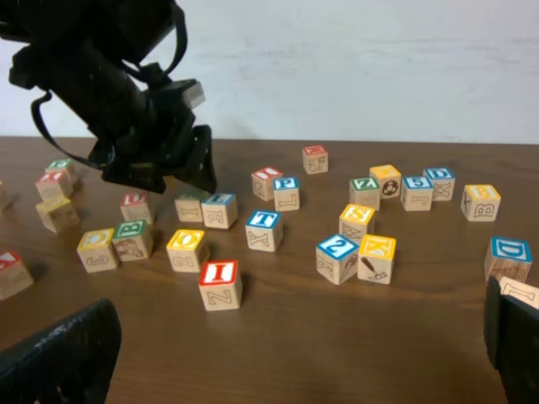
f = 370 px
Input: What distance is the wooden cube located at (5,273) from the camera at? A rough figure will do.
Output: 33 centimeters
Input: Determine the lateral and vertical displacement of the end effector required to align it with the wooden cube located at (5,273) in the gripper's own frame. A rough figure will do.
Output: 27 centimeters to the left, 13 centimeters down
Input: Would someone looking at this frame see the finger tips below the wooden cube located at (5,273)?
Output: yes
